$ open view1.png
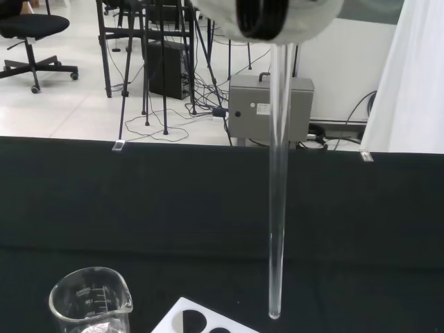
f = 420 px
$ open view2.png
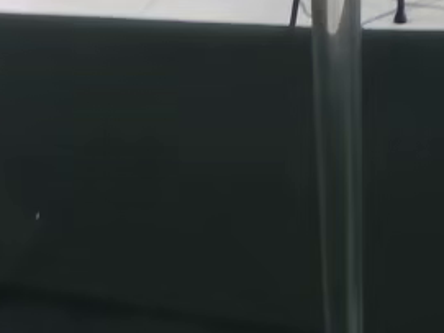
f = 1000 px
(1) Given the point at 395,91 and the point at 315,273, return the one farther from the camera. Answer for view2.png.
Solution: The point at 395,91
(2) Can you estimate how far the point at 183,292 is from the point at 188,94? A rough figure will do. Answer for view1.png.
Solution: 2.7 metres
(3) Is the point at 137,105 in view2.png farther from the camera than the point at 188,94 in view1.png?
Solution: Nope
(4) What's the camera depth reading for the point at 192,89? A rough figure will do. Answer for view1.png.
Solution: 3.0 metres
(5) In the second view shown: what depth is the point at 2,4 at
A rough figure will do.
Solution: 2.7 metres
